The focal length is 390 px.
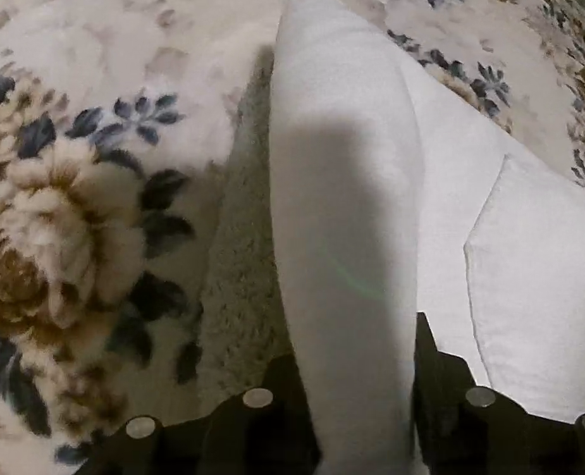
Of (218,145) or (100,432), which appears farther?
(218,145)

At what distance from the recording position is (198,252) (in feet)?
0.615

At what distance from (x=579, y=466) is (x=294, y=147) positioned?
0.364ft

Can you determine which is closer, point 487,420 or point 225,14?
point 487,420

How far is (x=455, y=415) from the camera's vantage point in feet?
0.232

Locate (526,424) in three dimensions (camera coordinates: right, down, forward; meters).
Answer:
(0.047, 0.041, 0.063)

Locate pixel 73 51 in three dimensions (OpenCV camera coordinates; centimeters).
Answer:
(-13.8, -10.7, 18.7)

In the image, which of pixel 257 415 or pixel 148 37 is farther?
pixel 148 37

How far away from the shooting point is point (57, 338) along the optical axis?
148 mm

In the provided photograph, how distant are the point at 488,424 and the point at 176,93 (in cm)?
21.5

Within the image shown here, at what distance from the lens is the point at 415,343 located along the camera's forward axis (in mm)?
96

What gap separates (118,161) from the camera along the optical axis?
0.183 meters

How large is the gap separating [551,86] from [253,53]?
16.33 inches

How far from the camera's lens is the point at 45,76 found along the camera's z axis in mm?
176

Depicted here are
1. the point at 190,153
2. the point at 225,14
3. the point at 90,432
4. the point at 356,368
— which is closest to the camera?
the point at 356,368

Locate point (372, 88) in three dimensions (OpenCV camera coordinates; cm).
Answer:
(2.6, -5.0, 12.1)

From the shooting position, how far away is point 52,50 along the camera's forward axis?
0.594 feet

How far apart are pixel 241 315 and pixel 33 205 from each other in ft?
0.389

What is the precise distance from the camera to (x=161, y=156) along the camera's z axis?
19.3cm

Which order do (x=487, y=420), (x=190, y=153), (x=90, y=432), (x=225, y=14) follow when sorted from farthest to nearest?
(x=225, y=14) > (x=190, y=153) > (x=90, y=432) > (x=487, y=420)

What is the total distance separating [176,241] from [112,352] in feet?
0.205

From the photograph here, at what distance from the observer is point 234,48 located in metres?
0.231
